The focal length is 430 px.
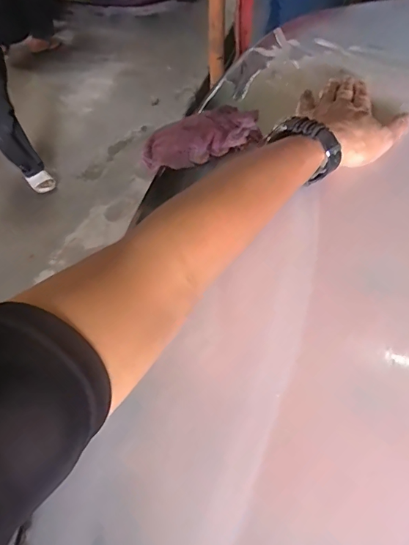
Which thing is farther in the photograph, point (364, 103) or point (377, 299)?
point (364, 103)

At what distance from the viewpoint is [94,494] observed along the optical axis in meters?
0.275

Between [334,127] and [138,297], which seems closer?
[138,297]

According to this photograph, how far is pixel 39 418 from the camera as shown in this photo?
0.176 meters

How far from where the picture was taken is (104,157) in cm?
253.3

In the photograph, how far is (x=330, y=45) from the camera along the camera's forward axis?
612 mm

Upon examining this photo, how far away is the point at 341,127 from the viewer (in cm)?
39.6

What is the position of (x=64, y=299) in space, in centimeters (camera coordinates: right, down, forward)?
(-6.8, 1.3, 20.7)

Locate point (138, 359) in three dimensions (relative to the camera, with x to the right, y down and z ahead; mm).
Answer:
(-35, 46, 225)

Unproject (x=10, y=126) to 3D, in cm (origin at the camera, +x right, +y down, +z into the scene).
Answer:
(-94.7, -71.4, 207.9)

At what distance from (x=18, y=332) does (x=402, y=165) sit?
15.07 inches

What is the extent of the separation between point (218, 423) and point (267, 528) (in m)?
0.068

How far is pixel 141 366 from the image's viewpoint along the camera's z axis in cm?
23.4

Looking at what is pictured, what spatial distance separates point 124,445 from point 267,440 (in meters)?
0.096

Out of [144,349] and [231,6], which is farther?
[231,6]

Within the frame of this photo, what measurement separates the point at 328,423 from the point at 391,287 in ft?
0.416

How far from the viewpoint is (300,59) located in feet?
1.912

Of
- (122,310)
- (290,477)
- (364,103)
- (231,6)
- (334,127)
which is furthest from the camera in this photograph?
(231,6)

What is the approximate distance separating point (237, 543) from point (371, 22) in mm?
716

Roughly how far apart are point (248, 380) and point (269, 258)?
0.111 m

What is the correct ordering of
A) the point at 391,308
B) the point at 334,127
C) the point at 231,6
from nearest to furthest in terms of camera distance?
1. the point at 391,308
2. the point at 334,127
3. the point at 231,6

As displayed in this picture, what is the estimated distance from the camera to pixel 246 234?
0.296 m

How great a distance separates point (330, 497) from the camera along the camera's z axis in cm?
25.4
